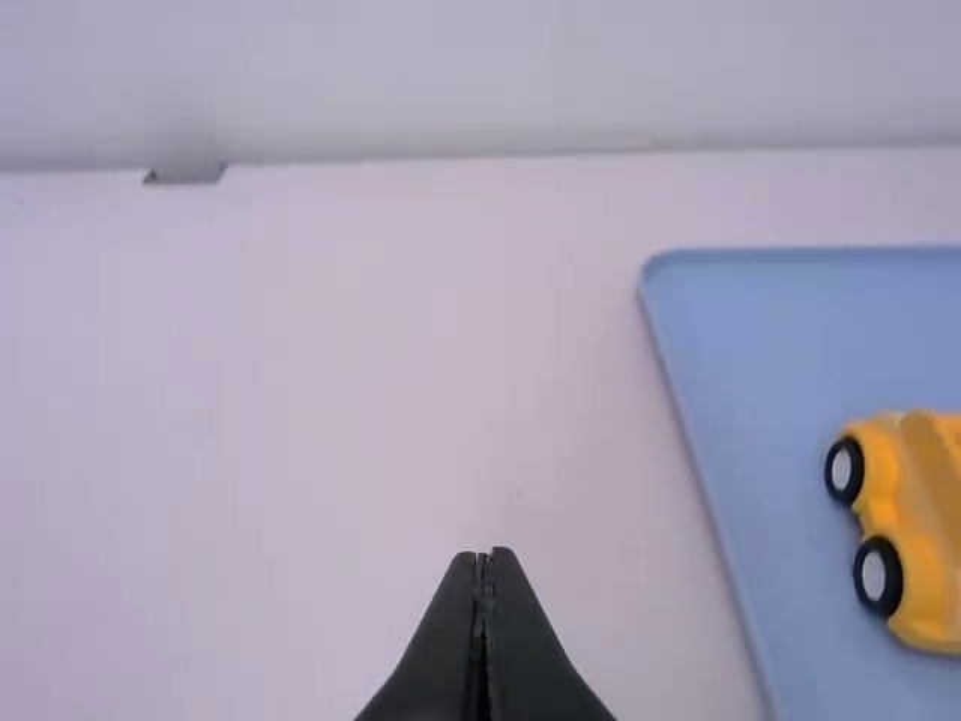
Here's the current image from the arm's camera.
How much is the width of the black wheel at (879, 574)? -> 0.019 m or so.
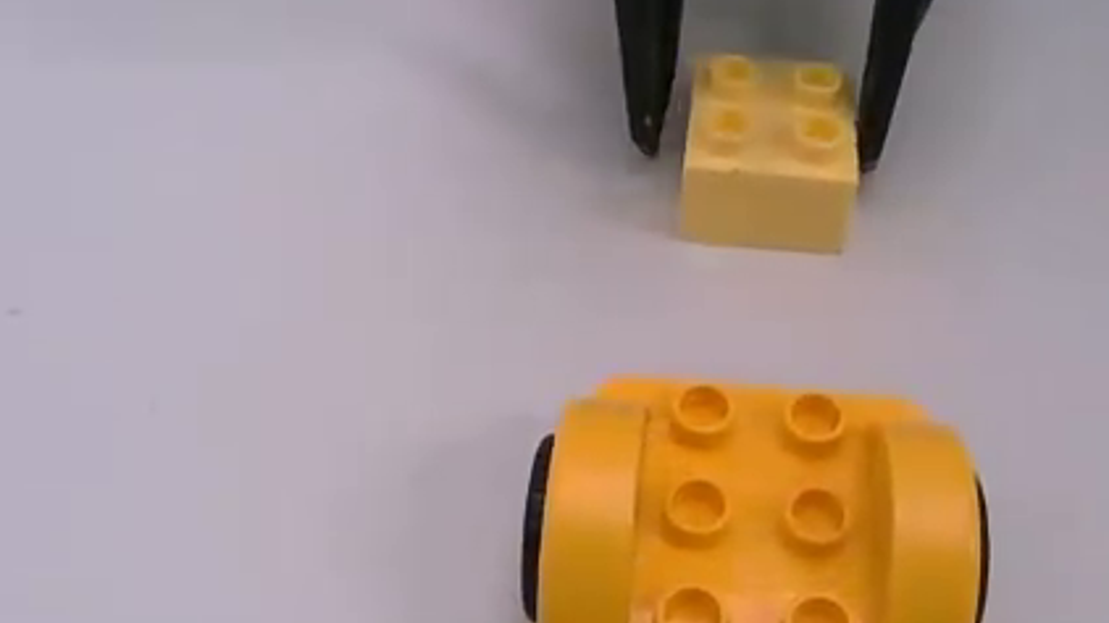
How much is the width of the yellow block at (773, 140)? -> 0.032 m or so.
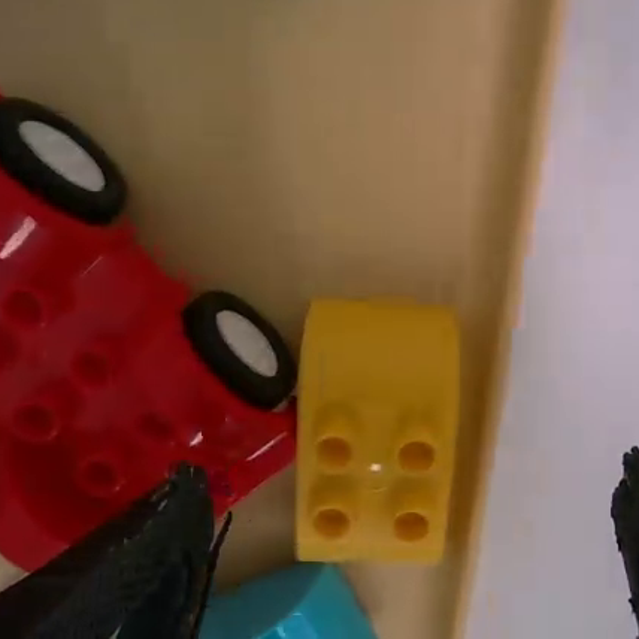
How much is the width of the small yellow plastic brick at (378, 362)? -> 0.031 m or so.
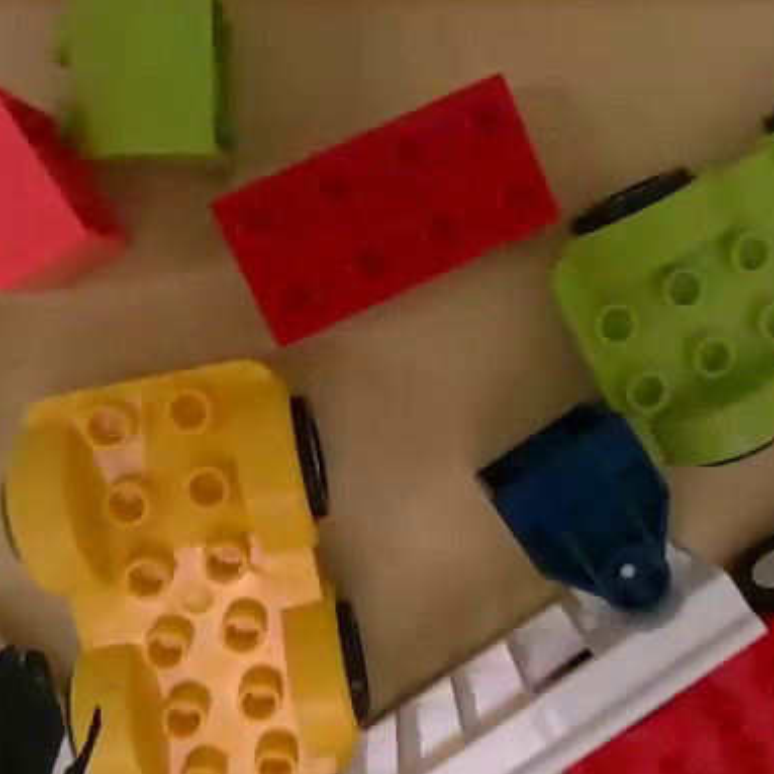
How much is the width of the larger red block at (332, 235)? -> 0.031 m or so.
